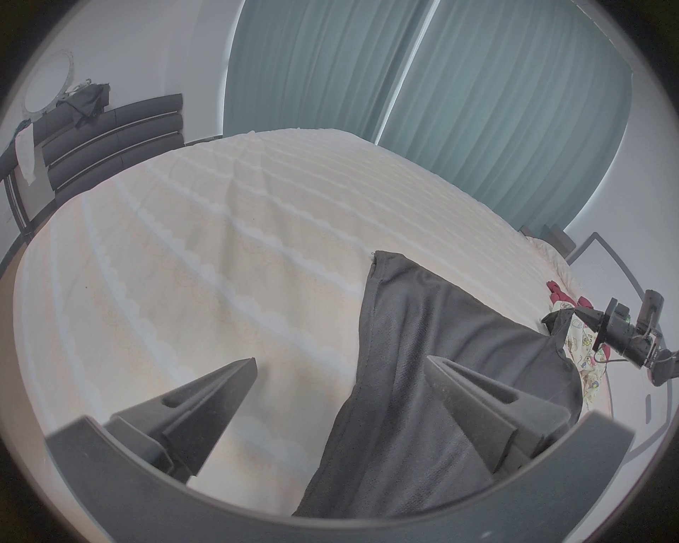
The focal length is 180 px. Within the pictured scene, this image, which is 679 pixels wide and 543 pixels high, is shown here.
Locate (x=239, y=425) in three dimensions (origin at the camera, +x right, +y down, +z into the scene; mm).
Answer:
(-65, 102, 90)

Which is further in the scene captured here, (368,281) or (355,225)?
(355,225)

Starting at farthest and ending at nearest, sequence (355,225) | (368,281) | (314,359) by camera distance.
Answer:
(355,225) > (368,281) > (314,359)

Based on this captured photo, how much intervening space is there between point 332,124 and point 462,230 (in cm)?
131.0

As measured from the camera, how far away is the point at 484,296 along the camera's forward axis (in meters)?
0.268

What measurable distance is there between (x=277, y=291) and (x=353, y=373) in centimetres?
9.8

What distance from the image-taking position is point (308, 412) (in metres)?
0.110

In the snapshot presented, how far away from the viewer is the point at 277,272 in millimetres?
181

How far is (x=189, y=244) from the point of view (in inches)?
6.56

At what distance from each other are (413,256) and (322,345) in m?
0.199

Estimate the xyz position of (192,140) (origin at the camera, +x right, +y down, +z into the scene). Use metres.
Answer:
(-1.410, -1.275, 1.242)

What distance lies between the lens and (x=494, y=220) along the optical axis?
0.733 metres

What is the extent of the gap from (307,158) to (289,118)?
4.270ft

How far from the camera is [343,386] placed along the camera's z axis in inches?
5.07

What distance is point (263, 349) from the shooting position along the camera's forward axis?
0.130 meters

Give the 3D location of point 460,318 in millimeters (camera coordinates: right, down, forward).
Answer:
(156, 60, 205)

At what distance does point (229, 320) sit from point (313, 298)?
77 millimetres

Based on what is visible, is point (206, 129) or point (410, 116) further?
point (206, 129)

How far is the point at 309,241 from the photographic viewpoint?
22.4 centimetres

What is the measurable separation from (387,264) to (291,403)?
0.576 feet

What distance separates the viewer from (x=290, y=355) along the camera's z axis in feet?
0.437

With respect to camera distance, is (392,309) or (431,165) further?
(431,165)

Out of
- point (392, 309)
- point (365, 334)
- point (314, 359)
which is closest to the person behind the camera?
point (314, 359)
